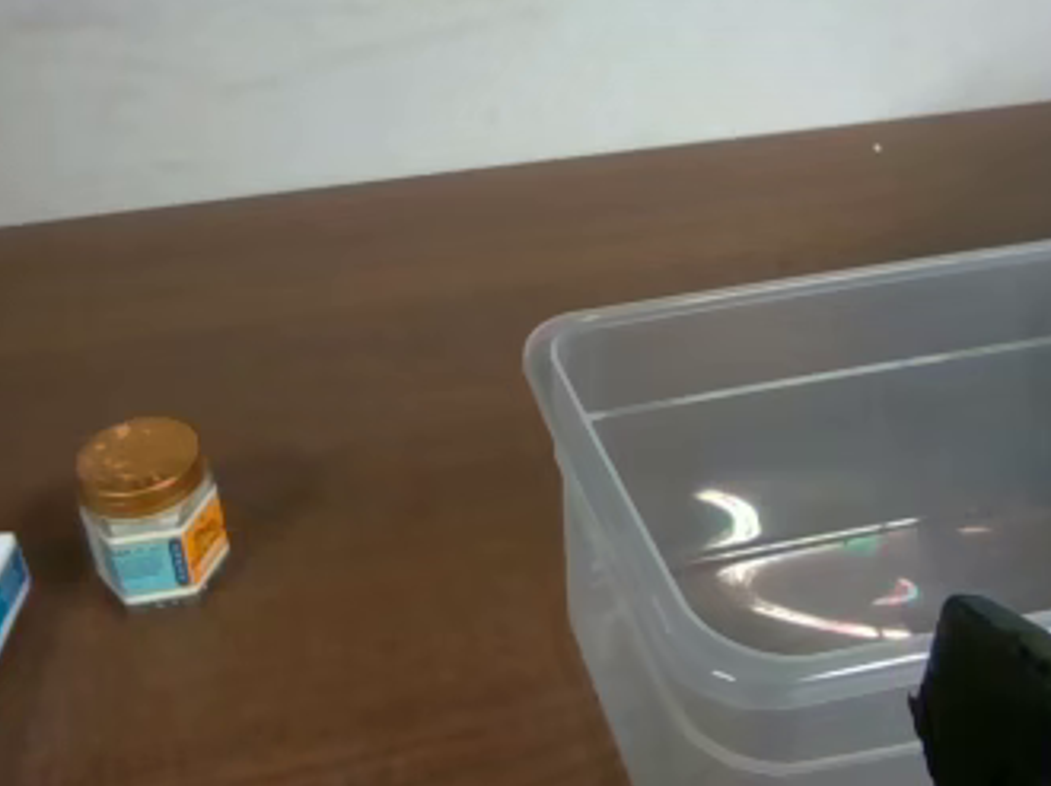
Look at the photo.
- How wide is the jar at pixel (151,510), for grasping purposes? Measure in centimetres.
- 4.1 centimeters.
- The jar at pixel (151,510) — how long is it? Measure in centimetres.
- 5.9 centimeters.
